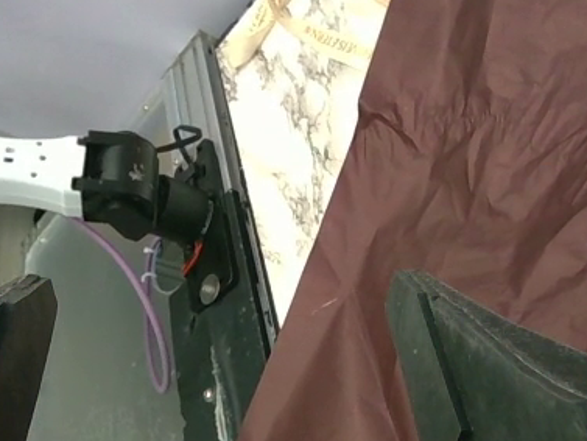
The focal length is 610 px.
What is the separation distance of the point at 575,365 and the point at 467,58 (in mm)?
379

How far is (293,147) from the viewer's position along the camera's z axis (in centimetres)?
58.0

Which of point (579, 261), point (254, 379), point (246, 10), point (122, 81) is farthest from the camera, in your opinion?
point (122, 81)

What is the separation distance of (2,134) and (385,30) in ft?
2.076

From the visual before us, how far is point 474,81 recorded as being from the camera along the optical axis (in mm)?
427

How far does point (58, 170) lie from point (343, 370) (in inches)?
11.94

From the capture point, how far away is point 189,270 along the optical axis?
63.3 cm

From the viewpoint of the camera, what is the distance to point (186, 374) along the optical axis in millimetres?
595

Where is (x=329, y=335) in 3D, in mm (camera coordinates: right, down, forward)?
(26, 85, 459)

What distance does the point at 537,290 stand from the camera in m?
0.358

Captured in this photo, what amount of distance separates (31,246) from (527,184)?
3.057 ft

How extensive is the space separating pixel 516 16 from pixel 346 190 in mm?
168

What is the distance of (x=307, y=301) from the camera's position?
1.550ft

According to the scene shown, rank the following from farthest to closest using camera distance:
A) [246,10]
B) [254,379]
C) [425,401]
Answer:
1. [246,10]
2. [254,379]
3. [425,401]

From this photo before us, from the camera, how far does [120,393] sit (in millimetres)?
682

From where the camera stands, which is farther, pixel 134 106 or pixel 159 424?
pixel 134 106

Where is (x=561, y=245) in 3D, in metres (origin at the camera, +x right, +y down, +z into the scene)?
(0.150, 0.014, 0.354)

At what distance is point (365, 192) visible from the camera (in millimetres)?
469

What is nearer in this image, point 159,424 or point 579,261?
point 579,261

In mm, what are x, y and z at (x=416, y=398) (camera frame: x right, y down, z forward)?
(26, 38, 132)

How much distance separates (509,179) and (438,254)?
2.62 inches

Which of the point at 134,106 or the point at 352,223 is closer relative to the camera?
the point at 352,223

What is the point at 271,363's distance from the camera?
18.62 inches
